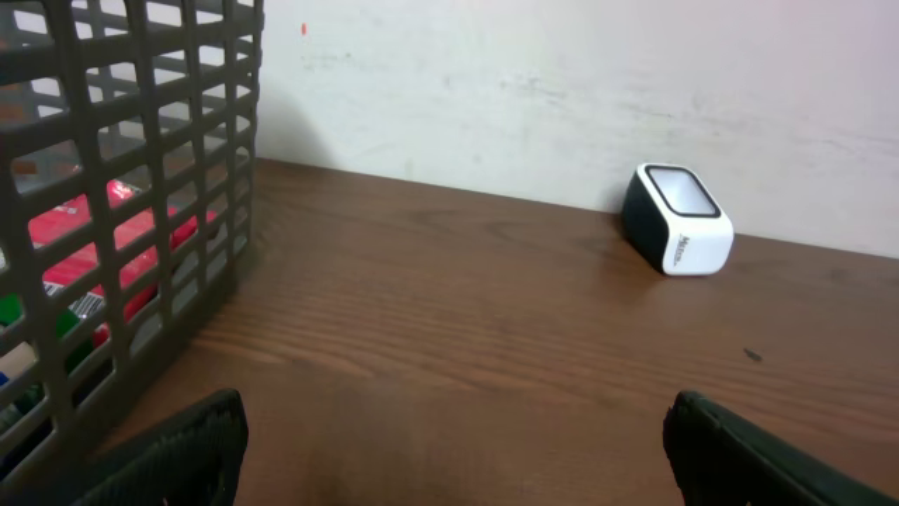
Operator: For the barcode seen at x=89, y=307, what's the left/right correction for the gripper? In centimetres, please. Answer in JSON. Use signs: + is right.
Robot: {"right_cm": -17.0}
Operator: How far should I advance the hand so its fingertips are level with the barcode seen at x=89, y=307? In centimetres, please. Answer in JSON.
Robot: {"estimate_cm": 10.8}
